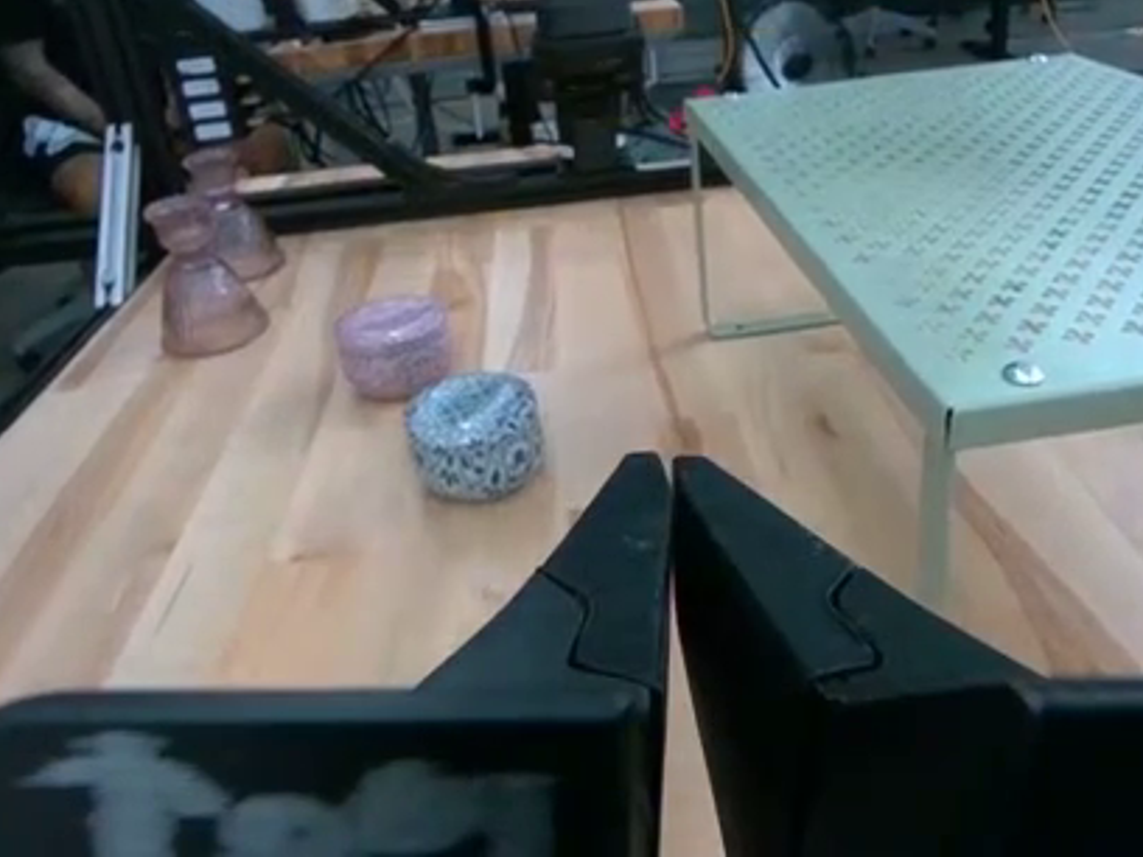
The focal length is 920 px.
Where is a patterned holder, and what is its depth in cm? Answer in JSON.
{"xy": [474, 413], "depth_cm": 40.2}
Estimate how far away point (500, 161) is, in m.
0.813
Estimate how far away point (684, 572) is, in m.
0.091
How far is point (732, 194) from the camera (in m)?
0.725
